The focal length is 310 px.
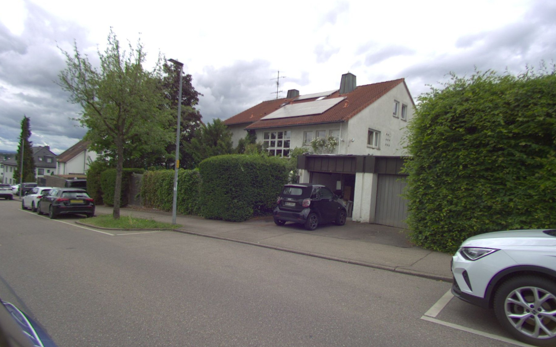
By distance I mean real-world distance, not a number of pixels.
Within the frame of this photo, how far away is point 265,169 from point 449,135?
7.01m

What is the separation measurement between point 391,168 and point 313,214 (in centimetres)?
403

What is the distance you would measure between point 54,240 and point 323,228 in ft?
27.7

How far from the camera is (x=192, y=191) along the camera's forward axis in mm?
15147

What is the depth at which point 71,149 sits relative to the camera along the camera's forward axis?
6081 cm

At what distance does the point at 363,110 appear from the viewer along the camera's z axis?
739 inches

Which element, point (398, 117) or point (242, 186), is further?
point (398, 117)

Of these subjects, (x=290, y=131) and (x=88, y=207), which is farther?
(x=290, y=131)

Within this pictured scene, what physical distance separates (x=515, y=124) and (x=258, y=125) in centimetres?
1793

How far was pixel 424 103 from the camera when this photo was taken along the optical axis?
988 centimetres

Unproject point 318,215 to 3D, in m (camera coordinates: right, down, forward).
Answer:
(1.39, 1.41, 10.51)

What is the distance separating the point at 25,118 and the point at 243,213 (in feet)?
196

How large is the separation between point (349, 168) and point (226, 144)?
40.4 feet

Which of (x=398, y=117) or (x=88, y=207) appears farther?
(x=398, y=117)

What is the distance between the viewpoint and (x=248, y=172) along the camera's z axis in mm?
12132

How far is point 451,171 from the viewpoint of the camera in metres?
7.41

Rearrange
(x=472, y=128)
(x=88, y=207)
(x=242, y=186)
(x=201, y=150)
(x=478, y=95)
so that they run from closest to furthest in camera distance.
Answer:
(x=478, y=95), (x=472, y=128), (x=242, y=186), (x=88, y=207), (x=201, y=150)

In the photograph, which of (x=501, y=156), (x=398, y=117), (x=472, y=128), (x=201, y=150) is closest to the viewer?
(x=501, y=156)

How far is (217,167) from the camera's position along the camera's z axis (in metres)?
12.6

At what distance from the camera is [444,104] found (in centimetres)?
763

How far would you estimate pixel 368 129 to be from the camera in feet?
63.9

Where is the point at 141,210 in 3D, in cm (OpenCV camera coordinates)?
(-843, 222, 1865)

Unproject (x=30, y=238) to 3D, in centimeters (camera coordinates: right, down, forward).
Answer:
(-753, 191, 913)
